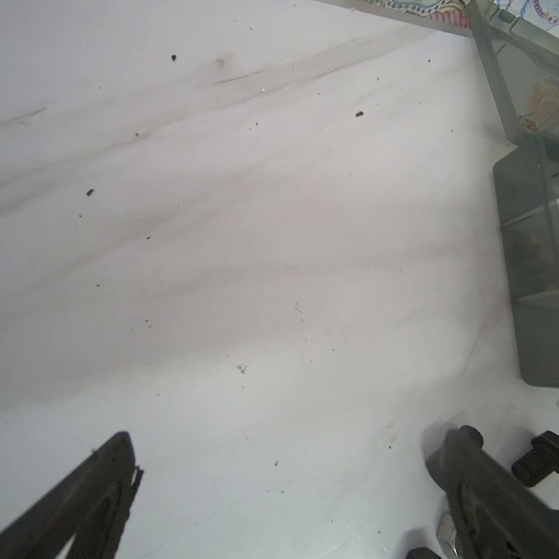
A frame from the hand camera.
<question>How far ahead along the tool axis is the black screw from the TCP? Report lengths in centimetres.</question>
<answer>7.8cm</answer>
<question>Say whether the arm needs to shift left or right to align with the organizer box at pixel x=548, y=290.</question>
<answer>right</answer>
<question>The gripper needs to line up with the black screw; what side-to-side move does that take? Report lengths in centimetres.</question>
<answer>17.9cm right</answer>
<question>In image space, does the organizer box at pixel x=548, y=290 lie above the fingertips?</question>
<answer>yes</answer>
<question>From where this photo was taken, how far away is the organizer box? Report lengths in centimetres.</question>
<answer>23.4cm</answer>
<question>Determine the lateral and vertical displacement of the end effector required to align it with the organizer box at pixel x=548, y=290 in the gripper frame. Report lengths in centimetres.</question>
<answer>19.4cm right, then 2.9cm down</answer>
